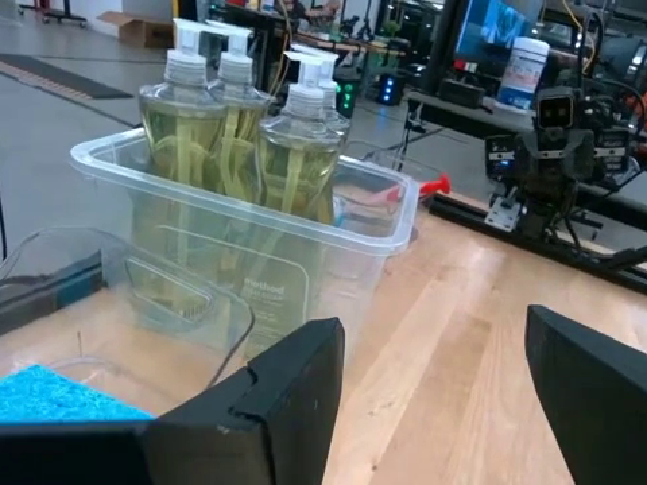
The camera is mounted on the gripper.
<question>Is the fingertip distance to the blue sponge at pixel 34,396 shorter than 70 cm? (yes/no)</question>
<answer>yes</answer>
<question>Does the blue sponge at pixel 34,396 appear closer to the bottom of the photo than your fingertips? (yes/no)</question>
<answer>yes</answer>
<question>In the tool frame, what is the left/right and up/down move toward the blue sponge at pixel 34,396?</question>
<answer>left by 23.3 cm and down by 12.5 cm</answer>
